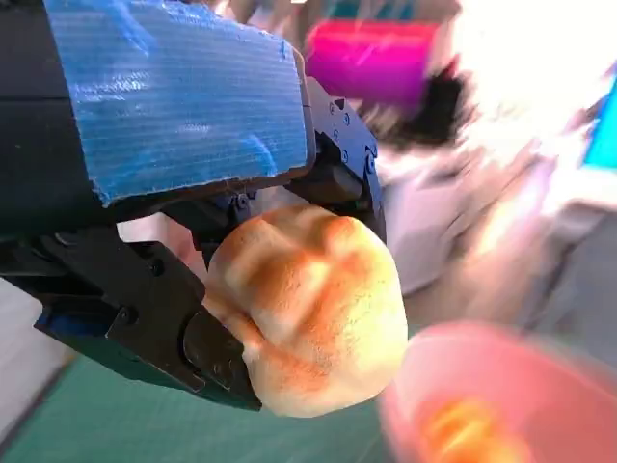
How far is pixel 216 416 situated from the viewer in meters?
0.320

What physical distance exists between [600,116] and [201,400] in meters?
1.175

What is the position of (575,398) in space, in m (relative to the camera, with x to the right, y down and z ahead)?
(0.215, 0.132, 0.300)

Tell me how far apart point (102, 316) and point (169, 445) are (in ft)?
0.888

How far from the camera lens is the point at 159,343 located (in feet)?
0.257

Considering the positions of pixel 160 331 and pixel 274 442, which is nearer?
pixel 160 331

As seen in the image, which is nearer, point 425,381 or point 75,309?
point 75,309

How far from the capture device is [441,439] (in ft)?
0.928

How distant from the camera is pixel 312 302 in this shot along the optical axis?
0.330 ft

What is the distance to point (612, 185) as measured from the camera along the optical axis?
3.231ft

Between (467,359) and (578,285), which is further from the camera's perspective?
(578,285)

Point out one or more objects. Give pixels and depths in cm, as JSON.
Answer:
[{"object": "roll", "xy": [307, 309], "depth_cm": 10.0}]

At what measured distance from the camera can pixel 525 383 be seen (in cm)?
32.3

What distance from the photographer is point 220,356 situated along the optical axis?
9.1cm

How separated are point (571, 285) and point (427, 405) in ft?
2.703

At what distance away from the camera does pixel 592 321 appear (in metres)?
0.908

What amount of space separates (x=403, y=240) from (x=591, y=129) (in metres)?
0.737

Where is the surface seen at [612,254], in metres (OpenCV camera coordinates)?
(0.702, 0.046, 0.860)
